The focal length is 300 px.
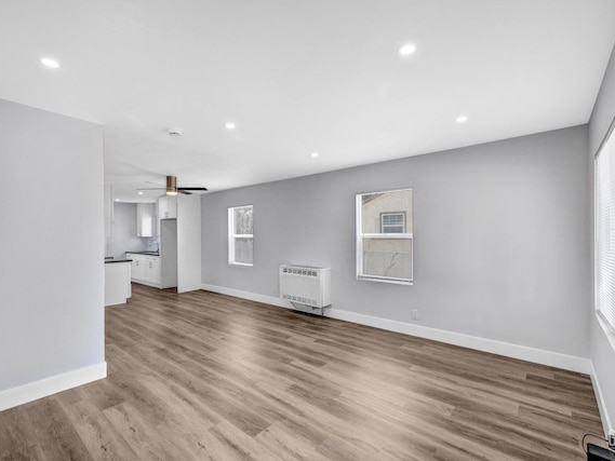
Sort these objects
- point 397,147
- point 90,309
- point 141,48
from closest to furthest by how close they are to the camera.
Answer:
point 141,48, point 90,309, point 397,147

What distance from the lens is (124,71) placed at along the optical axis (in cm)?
191

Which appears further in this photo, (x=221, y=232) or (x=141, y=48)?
(x=221, y=232)

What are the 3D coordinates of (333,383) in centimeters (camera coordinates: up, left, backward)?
(-143, -24, -277)

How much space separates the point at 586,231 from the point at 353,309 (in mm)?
2931

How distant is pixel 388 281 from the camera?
14.1 ft

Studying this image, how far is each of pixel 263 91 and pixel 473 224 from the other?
2871 mm

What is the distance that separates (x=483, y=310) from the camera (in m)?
3.50

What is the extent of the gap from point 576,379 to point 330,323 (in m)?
2.86

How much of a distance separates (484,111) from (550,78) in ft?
1.86

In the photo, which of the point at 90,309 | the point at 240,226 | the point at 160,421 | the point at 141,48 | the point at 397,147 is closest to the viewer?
the point at 141,48

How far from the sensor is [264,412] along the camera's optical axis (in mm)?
2305

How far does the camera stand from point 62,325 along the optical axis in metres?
2.60

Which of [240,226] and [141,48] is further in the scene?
[240,226]

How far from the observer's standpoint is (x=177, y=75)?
1.97 m

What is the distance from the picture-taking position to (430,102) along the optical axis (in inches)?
94.3

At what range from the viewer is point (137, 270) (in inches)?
336

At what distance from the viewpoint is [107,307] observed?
5.70m

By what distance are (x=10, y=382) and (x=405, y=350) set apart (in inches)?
148

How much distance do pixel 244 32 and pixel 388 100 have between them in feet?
4.18

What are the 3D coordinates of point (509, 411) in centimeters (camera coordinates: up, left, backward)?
(-141, -157, -232)

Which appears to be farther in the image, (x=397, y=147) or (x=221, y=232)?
(x=221, y=232)

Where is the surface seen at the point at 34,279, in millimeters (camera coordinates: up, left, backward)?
(-407, 2292, -2464)
